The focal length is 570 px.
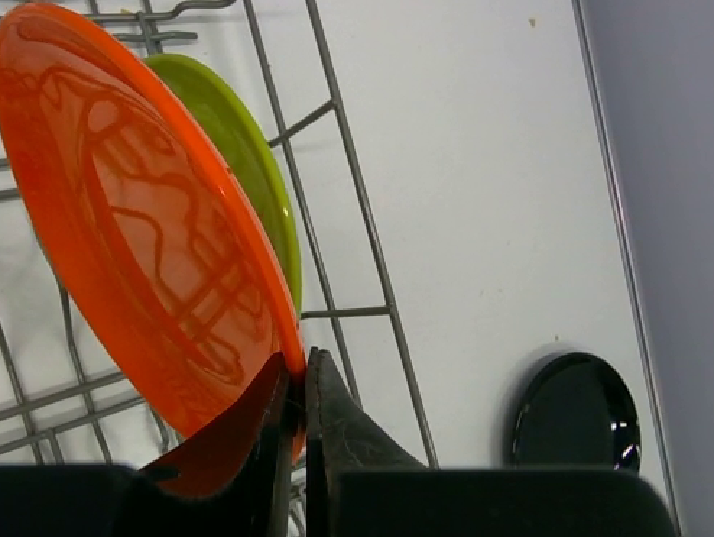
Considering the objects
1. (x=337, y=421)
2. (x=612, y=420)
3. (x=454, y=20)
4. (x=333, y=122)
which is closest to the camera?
(x=337, y=421)

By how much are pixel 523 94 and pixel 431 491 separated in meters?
0.485

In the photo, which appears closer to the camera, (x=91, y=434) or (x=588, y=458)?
(x=91, y=434)

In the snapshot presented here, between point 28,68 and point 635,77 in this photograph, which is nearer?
point 28,68

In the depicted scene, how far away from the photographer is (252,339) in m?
0.170

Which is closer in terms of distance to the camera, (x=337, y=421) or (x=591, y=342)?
(x=337, y=421)

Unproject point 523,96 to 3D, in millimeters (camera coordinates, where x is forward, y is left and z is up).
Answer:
(474, -134, 139)

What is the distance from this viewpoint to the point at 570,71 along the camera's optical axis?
1.674ft

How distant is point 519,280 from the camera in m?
0.451

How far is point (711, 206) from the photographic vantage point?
515 millimetres

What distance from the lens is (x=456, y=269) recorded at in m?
0.416

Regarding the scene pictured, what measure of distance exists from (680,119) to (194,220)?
0.502 metres

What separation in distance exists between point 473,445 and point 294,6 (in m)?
0.320

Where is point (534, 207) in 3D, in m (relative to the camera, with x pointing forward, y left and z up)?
(0.468, -0.141, 0.048)

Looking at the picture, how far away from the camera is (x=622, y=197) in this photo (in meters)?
0.551

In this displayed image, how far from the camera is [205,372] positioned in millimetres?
192

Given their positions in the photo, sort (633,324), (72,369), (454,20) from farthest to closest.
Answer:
1. (633,324)
2. (454,20)
3. (72,369)

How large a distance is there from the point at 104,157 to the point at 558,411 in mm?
391

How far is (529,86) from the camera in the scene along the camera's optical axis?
48.0 cm

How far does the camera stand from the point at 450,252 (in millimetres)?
415

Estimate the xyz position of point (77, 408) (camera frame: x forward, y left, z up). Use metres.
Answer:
(0.272, 0.139, -0.070)

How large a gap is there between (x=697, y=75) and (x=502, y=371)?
1.020 feet

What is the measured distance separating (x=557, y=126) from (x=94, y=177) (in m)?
0.412
